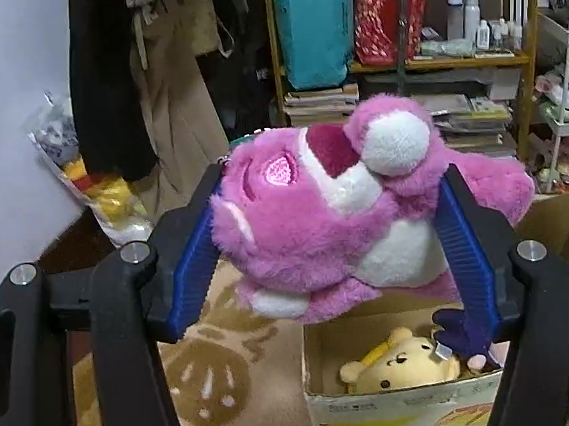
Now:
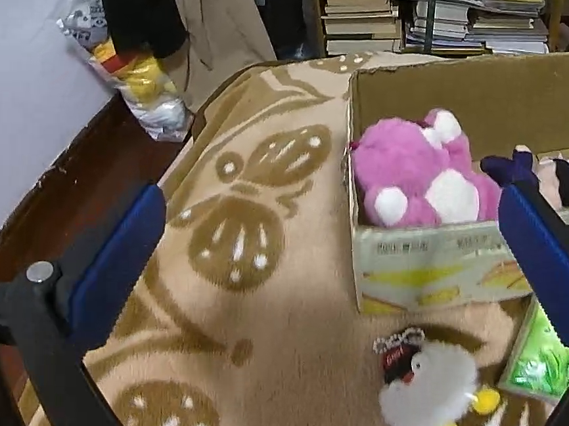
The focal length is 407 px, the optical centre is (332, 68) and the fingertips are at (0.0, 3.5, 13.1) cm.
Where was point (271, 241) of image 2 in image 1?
[237, 382]
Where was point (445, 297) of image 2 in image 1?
out of view
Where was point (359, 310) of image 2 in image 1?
out of view
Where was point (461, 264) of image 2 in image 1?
[414, 415]
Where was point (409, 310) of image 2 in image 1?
out of view
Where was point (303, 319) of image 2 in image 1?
out of view
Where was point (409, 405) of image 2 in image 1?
out of view
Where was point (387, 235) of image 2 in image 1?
[336, 400]
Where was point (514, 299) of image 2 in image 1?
out of view
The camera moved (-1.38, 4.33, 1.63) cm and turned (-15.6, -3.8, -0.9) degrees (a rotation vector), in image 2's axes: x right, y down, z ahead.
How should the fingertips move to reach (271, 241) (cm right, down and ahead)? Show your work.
Same point in image 1: (237, 382)
Lens distortion: too large to triangulate
Depth by eye ≈ 31.4 cm
Right of the camera ≈ -5.2 cm
Down from the camera ≈ 14.4 cm
Offset = (right, down, depth) − fingertips = (-5.2, 14.4, 31.4) − (0.0, 3.5, 13.1) = (-5.2, 10.9, 18.3) cm
Between the fingers? no
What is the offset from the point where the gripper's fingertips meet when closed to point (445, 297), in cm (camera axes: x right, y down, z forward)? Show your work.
Same point in image 1: out of view, so can't triangulate
Depth by eye ≈ 22.0 cm
Right of the camera ≈ 7.1 cm
Down from the camera ≈ 14.5 cm
Offset = (right, down, depth) − fingertips = (7.1, 14.5, 22.0) − (0.0, 3.5, 13.1) = (7.1, 11.0, 8.9) cm
Between the fingers? no
